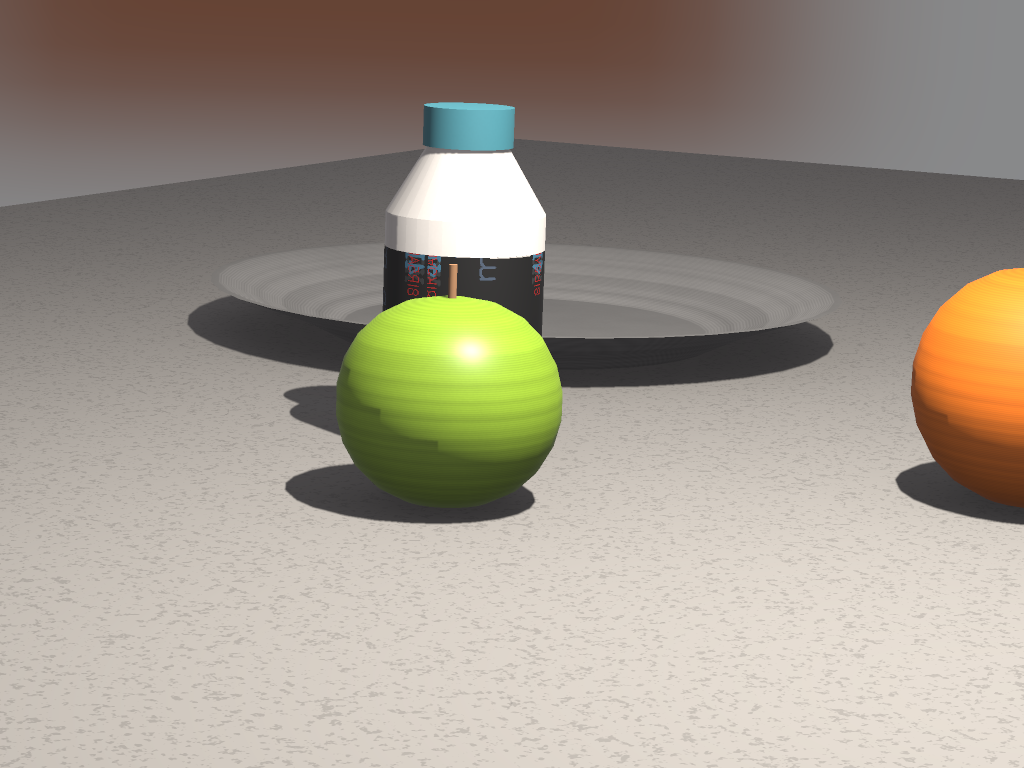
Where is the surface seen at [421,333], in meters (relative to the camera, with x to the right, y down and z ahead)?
(-0.026, -0.015, 0.690)

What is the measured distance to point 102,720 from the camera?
1.698 feet

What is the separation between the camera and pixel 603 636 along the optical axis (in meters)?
0.592

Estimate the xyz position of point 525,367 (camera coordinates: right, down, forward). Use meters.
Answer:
(0.004, -0.005, 0.694)

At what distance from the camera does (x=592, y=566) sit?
657 millimetres

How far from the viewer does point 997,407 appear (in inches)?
27.89

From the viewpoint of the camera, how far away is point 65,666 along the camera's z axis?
55.3 cm

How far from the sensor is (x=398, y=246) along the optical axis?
0.772m

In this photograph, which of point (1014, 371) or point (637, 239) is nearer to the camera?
point (1014, 371)

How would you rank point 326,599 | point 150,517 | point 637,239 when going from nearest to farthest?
1. point 326,599
2. point 150,517
3. point 637,239

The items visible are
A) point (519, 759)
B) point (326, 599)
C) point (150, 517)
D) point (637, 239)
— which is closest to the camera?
point (519, 759)

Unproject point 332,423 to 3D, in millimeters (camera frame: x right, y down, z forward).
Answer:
(-63, 14, 830)

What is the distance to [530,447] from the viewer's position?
2.288 ft

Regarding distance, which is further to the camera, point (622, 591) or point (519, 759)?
point (622, 591)

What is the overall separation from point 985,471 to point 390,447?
0.597ft

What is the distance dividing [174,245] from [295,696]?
74.6cm

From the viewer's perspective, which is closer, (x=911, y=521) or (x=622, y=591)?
(x=622, y=591)

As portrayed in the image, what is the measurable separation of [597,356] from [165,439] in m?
0.204

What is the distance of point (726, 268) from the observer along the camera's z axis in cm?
110.3

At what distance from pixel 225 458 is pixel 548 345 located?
0.575 feet

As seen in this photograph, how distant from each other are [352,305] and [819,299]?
205mm

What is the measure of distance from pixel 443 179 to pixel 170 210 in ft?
2.183

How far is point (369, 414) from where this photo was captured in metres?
0.691
